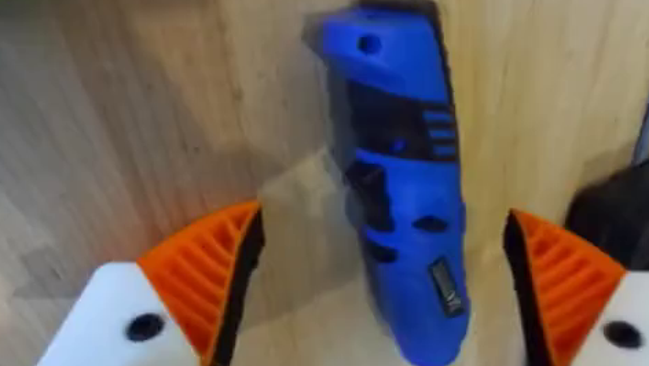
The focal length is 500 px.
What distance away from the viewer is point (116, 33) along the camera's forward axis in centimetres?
14.9

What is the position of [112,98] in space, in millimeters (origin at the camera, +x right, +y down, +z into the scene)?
(-62, -25, 156)

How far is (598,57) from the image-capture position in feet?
0.960

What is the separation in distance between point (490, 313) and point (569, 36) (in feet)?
0.666

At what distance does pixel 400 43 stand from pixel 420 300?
0.404 ft

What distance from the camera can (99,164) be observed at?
0.163m

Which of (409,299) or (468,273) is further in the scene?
(468,273)

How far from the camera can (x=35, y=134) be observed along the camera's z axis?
0.150 meters

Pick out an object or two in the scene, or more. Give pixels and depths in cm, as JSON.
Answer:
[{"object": "blue electric screwdriver", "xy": [400, 179], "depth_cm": 19.2}]

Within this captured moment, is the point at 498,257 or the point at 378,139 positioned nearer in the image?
the point at 378,139

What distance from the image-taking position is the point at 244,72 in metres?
0.175

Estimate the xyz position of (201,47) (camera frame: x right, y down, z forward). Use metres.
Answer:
(-0.038, -0.042, 0.163)

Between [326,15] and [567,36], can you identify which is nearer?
[326,15]

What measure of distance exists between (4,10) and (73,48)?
0.055ft

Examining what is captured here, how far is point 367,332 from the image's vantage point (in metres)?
0.284

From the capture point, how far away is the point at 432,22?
169 mm

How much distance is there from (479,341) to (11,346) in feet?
1.007

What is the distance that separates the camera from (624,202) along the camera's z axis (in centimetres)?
33.9
